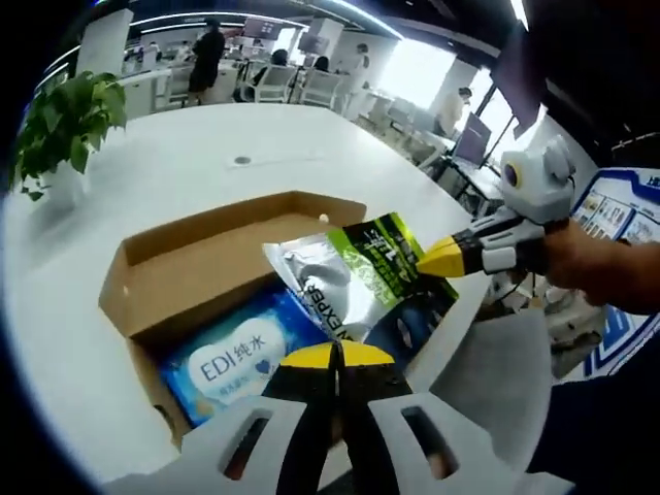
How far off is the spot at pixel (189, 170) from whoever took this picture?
~15.3 inches
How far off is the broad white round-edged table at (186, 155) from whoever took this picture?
~16.6 inches
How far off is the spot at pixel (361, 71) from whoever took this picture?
~107.0 inches
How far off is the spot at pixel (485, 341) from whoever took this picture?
~11.8 inches
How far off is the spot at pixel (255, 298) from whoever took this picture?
~8.5 inches
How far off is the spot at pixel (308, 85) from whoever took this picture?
~98.5 inches
